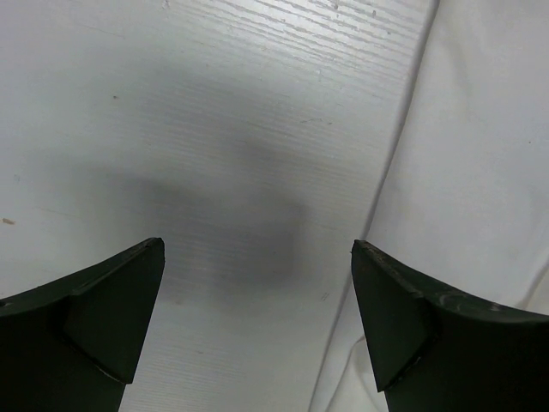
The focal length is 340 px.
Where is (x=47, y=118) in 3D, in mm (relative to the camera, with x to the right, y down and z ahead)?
(-114, -47, 172)

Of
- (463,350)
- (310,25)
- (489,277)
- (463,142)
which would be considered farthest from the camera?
(489,277)

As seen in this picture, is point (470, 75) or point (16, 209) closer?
point (470, 75)

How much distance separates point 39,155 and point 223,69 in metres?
0.109

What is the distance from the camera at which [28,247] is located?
202 mm

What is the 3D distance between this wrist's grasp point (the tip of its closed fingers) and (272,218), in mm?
52

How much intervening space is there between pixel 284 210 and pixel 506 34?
0.142m

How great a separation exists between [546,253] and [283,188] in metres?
0.177

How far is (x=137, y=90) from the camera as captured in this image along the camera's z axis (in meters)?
0.168

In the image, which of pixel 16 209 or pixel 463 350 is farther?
pixel 16 209

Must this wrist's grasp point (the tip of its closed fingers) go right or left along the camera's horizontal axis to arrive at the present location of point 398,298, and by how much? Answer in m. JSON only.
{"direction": "right", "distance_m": 0.042}

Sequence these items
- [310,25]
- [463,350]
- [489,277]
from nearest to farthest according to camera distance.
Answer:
1. [463,350]
2. [310,25]
3. [489,277]

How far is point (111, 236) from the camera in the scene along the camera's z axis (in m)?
0.201

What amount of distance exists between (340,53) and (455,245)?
135 mm

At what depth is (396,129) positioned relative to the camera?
0.594 ft

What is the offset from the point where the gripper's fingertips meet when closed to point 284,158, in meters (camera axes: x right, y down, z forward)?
(0.014, -0.045, 0.036)

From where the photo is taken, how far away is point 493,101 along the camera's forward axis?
0.175 metres

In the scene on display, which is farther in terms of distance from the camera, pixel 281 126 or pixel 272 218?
pixel 272 218

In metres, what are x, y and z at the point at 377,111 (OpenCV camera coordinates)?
(0.058, -0.052, 0.177)

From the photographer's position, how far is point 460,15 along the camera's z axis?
0.523 ft

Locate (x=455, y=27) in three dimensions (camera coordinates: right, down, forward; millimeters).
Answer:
(91, -88, 161)

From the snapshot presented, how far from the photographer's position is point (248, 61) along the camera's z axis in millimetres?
165

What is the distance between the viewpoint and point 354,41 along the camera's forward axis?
0.163m

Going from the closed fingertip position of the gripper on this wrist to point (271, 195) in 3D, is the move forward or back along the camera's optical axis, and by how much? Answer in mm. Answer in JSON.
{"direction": "forward", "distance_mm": 44}

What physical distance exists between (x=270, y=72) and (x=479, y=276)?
18.4 cm

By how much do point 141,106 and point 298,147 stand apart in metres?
0.084

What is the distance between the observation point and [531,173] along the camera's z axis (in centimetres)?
19.2
